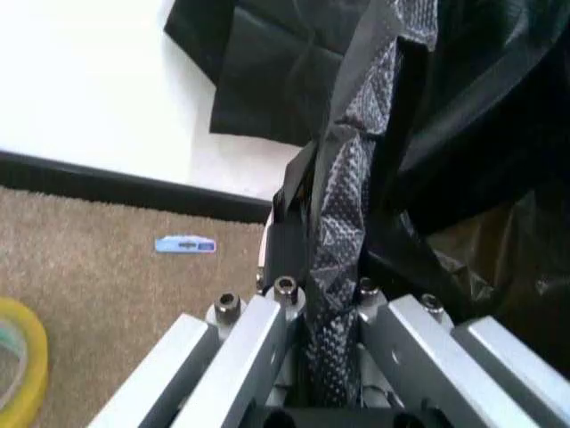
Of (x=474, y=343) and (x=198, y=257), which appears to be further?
(x=198, y=257)

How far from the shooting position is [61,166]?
42.6cm

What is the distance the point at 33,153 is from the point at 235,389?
0.492 metres

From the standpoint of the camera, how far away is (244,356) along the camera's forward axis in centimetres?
7.0

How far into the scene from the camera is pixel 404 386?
0.079 metres

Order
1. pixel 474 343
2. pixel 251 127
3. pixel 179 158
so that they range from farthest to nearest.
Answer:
pixel 179 158 > pixel 251 127 > pixel 474 343

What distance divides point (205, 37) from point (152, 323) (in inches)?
12.10

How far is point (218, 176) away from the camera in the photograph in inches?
21.28

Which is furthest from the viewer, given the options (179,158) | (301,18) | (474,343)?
(179,158)

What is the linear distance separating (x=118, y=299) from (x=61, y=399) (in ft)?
0.366

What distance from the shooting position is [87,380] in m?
0.359

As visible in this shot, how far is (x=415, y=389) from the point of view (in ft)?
0.245

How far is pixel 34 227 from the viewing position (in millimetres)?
407

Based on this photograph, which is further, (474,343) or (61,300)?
(61,300)

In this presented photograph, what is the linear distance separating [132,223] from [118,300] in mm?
110

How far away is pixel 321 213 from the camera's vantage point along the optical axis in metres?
0.090

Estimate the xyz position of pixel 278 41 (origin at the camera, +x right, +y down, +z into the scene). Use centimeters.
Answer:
(-0.4, -14.8, 32.5)

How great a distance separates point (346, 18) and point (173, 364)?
0.355 metres

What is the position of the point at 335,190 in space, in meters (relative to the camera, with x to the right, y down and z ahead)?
(0.017, -0.006, 0.089)

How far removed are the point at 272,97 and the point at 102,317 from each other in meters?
0.324

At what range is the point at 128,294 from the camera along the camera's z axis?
43.1cm

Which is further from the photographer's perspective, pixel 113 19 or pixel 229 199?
pixel 229 199

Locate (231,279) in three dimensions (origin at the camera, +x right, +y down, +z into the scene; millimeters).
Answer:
(-92, 86, 530)
